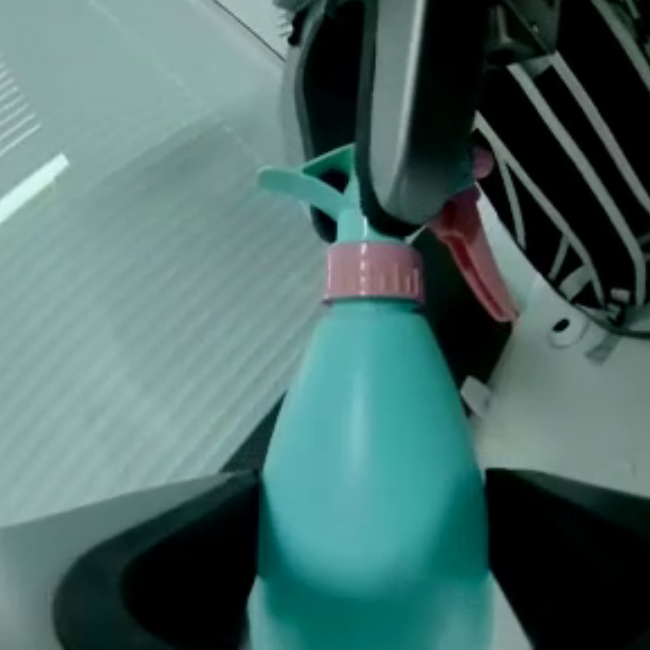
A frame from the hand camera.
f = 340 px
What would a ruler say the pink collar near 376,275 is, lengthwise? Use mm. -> In real life, the pink collar near 376,275 is about 25 mm long.
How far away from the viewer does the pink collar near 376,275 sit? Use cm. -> Seen from the camera, the pink collar near 376,275 lies at a depth of 8.6 cm.
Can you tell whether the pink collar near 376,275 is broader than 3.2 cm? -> no
